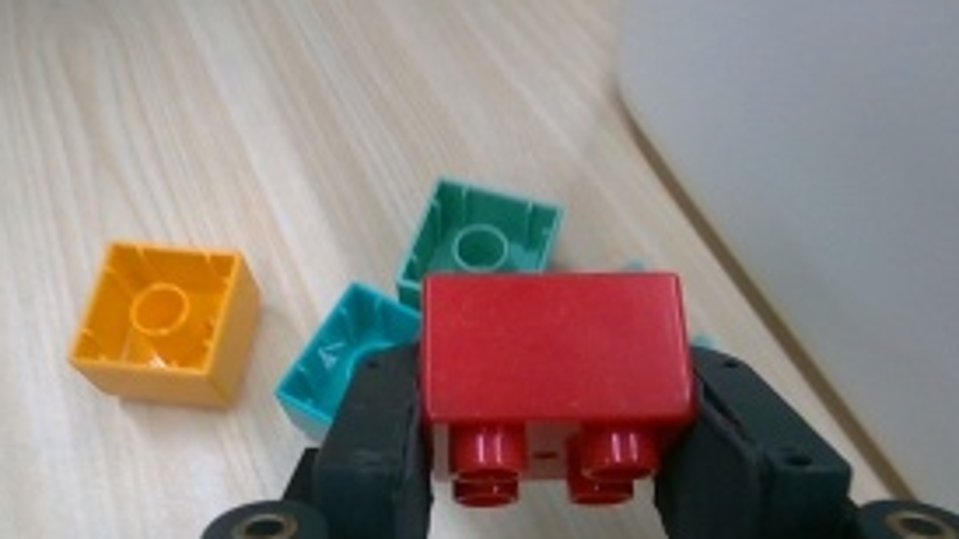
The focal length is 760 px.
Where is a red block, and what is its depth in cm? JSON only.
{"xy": [558, 379], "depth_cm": 8.8}
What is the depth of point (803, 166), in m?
0.150
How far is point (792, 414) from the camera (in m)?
0.083
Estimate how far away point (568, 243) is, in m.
0.203
